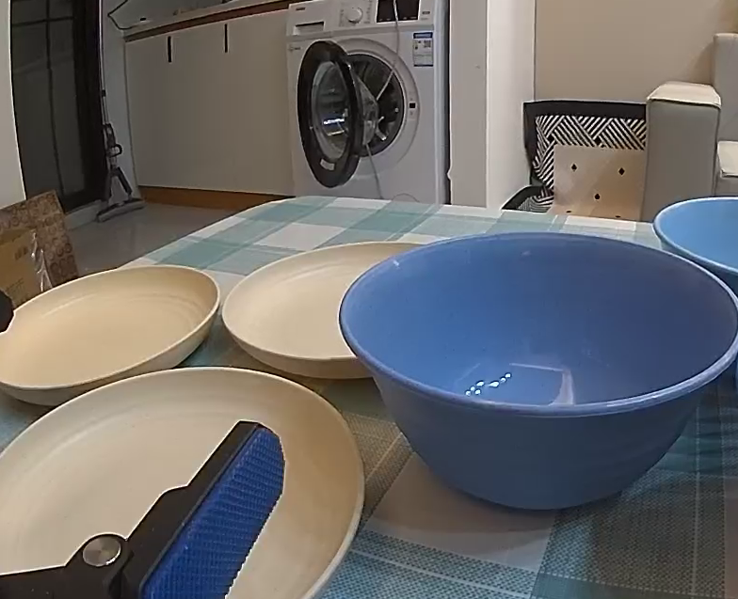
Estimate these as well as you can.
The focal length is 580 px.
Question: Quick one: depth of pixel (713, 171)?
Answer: 1.197m

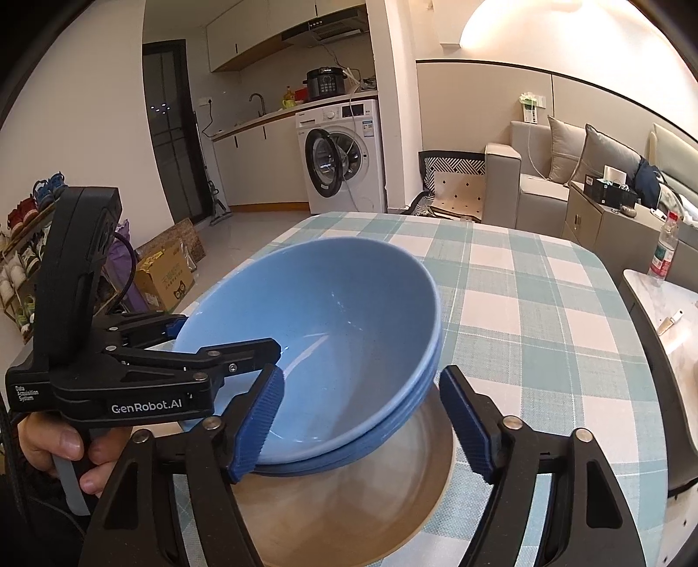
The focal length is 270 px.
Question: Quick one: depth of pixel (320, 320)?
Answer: 0.216m

